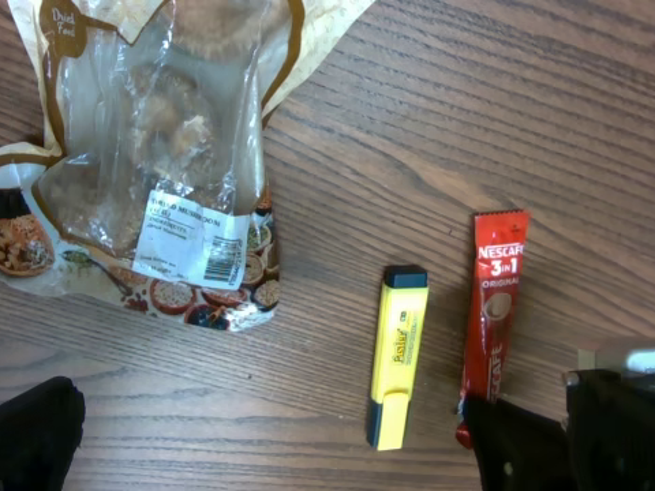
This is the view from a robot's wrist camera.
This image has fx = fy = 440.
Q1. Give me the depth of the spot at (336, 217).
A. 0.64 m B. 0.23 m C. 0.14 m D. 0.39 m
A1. B. 0.23 m

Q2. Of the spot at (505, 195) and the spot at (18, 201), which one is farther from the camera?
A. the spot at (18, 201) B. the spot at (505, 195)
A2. B. the spot at (505, 195)

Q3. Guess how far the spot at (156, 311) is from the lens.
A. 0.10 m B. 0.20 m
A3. B. 0.20 m

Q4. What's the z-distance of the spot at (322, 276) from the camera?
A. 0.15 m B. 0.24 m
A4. B. 0.24 m

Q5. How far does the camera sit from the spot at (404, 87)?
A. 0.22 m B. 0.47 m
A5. A. 0.22 m

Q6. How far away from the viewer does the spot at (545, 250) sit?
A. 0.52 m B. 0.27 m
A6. B. 0.27 m

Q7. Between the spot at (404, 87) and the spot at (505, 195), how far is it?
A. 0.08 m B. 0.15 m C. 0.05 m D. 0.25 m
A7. A. 0.08 m

